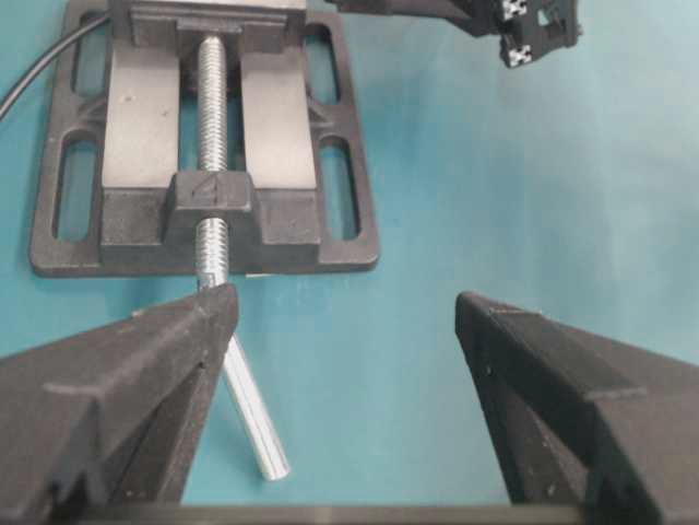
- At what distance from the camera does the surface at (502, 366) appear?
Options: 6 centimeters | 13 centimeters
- 13 centimeters
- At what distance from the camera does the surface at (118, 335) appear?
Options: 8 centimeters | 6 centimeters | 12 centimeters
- 12 centimeters
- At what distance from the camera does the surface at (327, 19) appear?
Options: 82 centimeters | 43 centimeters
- 43 centimeters
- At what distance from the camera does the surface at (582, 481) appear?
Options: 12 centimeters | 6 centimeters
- 12 centimeters
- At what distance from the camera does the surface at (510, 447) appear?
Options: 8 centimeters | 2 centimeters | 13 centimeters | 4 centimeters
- 13 centimeters
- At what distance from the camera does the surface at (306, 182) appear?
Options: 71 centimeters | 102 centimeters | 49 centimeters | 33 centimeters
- 33 centimeters
